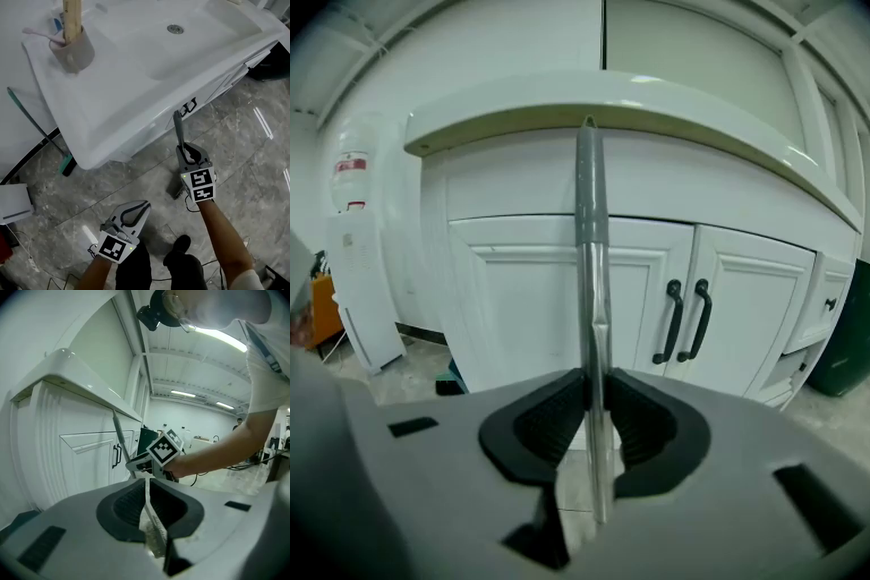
1. Where along the depth axis is the white vanity at x=516, y=294, counting from the camera?
8.0 inches
2. How far away does the spot at x=458, y=317 sit from the point where this was shot?
8.5 inches
3. What is the distance between the white vanity at x=516, y=294 and the spot at x=447, y=285, measured point to point?
3.9 inches
4. How much distance lies between the spot at x=458, y=317 and the spot at x=467, y=292, point to point?
1.8 inches
5. please estimate depth for the spot at x=695, y=289
7.2 inches
6. is the camera less than 20 inches away from the spot at x=447, y=285
yes
7. Tell me the distance between the camera and the spot at x=537, y=210.
6.6 inches
